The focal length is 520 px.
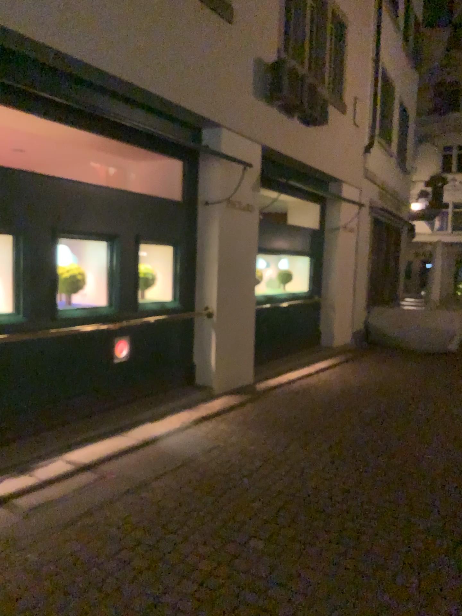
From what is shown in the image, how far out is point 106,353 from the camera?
4.99 meters

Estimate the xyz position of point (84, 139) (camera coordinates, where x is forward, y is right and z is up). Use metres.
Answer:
(4.67, -1.31, 1.45)

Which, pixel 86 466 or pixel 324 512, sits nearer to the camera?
pixel 324 512

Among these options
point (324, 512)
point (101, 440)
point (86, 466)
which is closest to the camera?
point (324, 512)

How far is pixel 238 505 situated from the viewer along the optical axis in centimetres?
344

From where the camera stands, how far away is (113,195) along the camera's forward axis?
4926mm

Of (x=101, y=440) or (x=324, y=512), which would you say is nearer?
(x=324, y=512)

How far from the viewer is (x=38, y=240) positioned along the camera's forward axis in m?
4.23

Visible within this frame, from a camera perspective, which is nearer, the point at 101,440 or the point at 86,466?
the point at 86,466

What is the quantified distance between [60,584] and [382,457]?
2.87 m

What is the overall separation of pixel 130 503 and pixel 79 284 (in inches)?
81.4

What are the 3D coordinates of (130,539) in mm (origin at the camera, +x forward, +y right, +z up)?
(2949, -568, -1348)

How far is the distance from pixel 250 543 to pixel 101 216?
311 cm

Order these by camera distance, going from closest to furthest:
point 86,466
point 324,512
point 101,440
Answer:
point 324,512 < point 86,466 < point 101,440

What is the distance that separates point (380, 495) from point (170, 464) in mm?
1557

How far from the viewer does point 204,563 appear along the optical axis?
278 cm

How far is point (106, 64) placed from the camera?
4258mm

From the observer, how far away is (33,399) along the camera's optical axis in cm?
430

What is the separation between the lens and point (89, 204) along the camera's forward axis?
4.66m

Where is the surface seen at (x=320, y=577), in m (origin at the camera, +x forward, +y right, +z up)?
(2.70, 0.47, -1.43)

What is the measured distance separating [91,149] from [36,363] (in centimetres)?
199

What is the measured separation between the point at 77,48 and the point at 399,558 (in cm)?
414

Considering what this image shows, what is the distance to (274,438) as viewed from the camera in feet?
15.6
